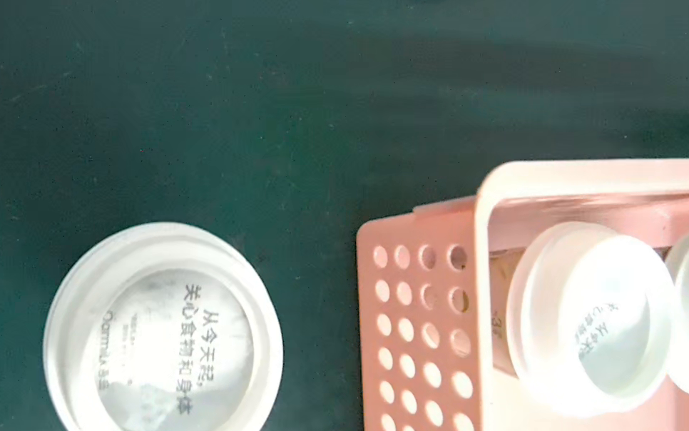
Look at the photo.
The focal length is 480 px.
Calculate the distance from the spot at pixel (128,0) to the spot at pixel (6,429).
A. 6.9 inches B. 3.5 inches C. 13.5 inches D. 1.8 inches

A

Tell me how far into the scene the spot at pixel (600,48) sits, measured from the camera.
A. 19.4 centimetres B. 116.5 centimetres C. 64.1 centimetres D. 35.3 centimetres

D

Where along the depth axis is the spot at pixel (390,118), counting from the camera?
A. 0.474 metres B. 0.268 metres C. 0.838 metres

B

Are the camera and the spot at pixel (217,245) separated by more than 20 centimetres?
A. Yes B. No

B

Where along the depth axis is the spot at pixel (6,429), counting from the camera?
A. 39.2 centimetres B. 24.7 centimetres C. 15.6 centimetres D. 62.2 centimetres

C

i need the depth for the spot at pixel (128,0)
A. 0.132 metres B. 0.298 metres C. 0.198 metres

C

